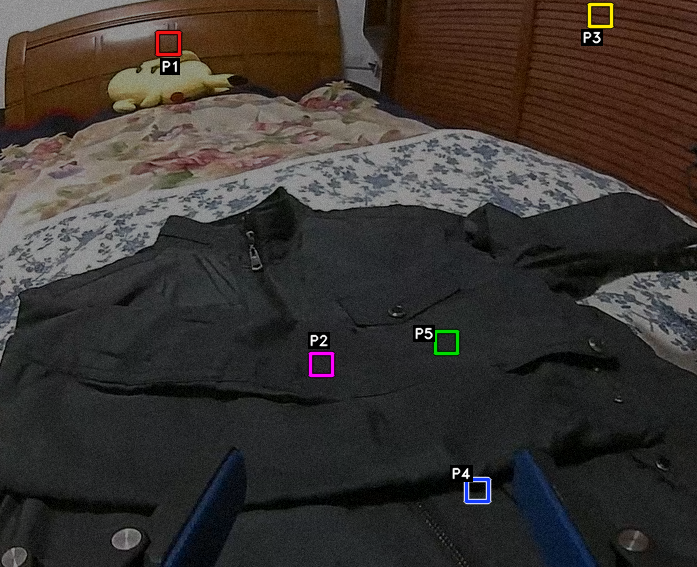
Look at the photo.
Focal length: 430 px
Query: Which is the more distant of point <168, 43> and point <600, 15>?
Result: point <168, 43>
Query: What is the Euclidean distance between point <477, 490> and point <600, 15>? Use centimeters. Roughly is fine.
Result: 99
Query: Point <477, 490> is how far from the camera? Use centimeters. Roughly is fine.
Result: 19
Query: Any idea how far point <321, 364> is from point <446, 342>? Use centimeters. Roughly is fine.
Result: 9
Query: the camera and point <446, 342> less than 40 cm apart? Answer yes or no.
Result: yes
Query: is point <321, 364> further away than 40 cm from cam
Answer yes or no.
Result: no
